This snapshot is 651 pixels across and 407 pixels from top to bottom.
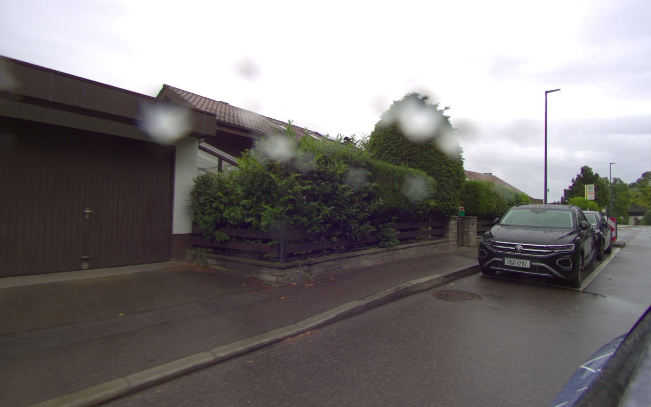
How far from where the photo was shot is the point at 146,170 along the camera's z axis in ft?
21.1

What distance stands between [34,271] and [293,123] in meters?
4.69

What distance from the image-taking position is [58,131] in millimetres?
5416

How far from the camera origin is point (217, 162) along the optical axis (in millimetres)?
7953

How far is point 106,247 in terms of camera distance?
19.3ft

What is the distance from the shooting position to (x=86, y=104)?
5.11 metres

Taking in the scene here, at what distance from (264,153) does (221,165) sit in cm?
240

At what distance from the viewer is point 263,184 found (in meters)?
5.75

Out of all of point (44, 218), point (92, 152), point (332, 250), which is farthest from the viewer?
point (332, 250)

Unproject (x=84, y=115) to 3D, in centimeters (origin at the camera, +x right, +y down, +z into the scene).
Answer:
(-399, -136, 567)

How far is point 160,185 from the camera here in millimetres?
6643

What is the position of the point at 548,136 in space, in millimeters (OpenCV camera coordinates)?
(12891, -3450, 19123)

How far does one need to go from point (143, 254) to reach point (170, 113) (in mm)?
2601

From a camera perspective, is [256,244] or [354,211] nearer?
[256,244]

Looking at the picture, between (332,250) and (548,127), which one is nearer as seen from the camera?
(332,250)

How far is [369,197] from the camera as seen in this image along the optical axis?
740cm

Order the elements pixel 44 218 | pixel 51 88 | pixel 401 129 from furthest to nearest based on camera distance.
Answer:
pixel 401 129 > pixel 44 218 > pixel 51 88

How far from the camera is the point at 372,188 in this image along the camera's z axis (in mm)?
7277

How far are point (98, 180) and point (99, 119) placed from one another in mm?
1021

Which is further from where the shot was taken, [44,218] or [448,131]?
[448,131]

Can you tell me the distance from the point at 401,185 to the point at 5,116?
286 inches

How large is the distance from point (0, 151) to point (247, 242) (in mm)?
3836

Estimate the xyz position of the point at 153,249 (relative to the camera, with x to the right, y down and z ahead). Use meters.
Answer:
(-3.25, 0.93, 6.51)
